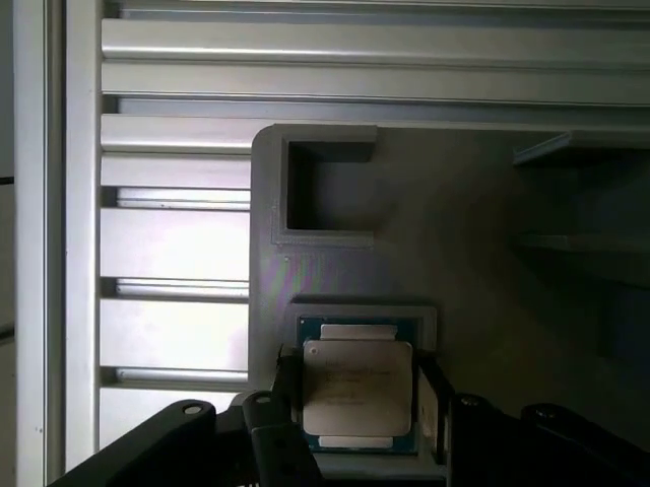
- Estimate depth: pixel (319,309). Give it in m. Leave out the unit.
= 0.155
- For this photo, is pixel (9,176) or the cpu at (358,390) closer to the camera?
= cpu at (358,390)
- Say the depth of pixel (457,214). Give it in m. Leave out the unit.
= 0.163
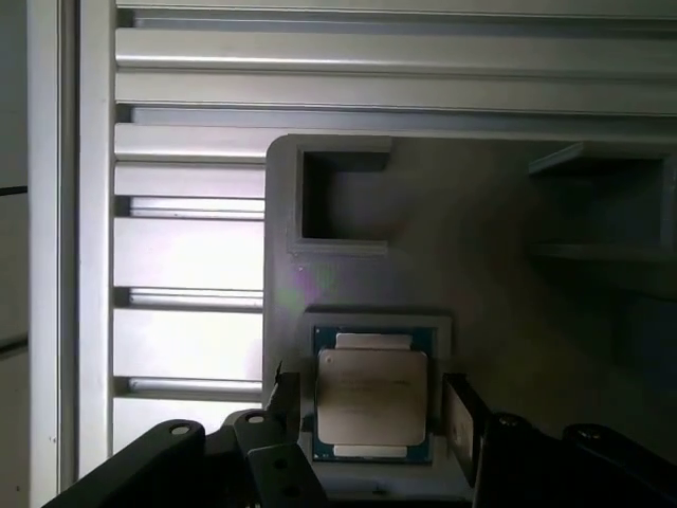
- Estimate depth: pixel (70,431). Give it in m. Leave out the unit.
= 0.184
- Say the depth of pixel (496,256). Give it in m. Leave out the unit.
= 0.170
